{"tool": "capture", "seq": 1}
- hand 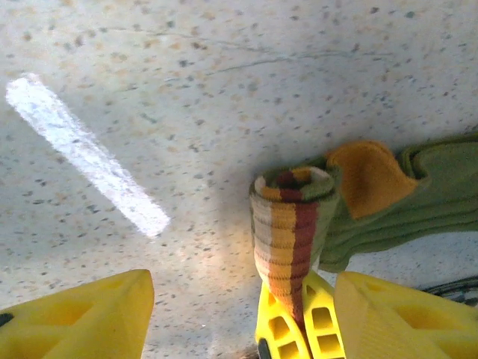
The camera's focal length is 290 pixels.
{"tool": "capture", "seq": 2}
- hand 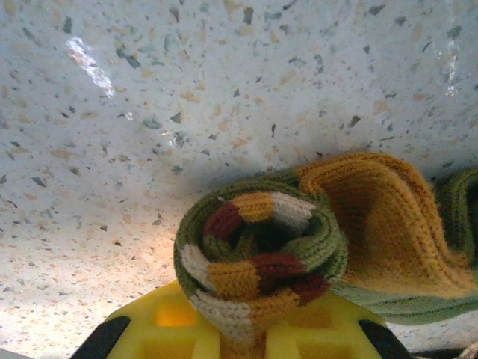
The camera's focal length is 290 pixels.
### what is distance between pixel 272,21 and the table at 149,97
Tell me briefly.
31 millimetres

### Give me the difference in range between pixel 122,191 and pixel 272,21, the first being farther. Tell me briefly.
My estimate is 25 millimetres.

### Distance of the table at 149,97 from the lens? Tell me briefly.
The table at 149,97 sits about 66 millimetres away.

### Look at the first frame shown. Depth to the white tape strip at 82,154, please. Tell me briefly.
122 millimetres.

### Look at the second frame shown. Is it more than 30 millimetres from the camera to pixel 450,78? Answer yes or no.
Yes

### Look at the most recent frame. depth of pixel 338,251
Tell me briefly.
Approximately 70 millimetres.

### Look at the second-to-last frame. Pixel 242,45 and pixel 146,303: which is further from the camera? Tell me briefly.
Probably pixel 242,45.

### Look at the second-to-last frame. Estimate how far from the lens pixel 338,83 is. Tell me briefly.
About 135 millimetres.

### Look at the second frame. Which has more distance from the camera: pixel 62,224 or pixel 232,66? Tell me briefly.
Pixel 62,224 is the more distant one.

